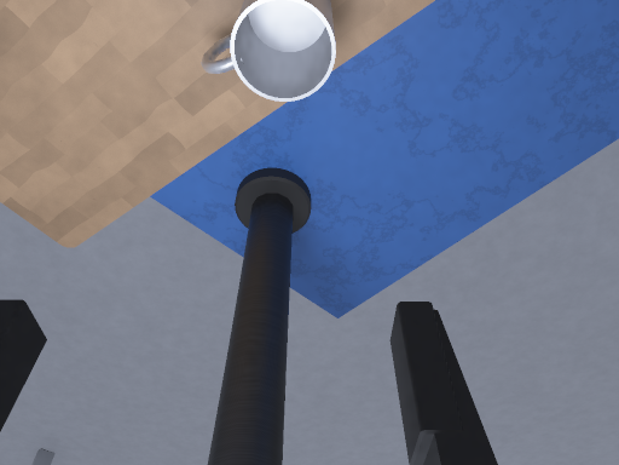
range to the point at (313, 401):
8.5 ft
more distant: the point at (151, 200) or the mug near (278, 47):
The point at (151, 200)
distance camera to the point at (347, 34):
1.5 ft
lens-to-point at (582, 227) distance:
5.8 ft
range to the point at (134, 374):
7.9 ft
